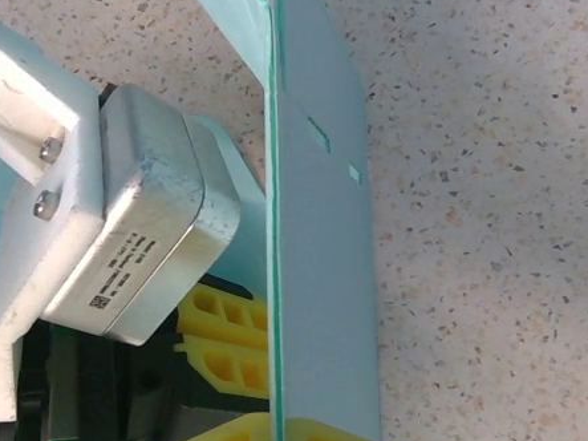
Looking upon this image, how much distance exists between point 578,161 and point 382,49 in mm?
89

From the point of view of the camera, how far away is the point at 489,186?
0.207 meters

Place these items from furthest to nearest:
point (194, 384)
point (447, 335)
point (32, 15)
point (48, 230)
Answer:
point (32, 15), point (447, 335), point (194, 384), point (48, 230)

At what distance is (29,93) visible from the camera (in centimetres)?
10.8

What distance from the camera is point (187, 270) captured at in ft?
0.354

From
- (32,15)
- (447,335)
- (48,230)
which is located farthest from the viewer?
(32,15)

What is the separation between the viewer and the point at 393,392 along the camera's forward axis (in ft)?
0.654

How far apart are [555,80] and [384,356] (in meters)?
0.128

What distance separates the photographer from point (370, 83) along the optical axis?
22.0cm

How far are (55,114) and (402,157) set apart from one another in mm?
141

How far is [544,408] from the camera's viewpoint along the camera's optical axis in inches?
7.56

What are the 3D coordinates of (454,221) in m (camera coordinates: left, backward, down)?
(-0.063, -0.207, 0.001)

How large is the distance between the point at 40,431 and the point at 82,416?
0.012m

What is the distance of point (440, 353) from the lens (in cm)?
20.0

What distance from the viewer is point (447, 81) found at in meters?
0.216

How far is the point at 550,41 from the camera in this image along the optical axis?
213 mm

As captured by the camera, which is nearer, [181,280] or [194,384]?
[181,280]

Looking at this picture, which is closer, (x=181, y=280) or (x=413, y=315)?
(x=181, y=280)

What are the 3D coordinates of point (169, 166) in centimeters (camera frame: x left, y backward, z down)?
(2.3, -9.7, -1.0)

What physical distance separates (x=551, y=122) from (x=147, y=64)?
0.562 feet

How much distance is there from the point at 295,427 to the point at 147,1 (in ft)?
0.710

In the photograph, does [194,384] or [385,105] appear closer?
[194,384]

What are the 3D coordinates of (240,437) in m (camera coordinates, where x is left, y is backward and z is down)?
(0.008, -0.079, 0.034)
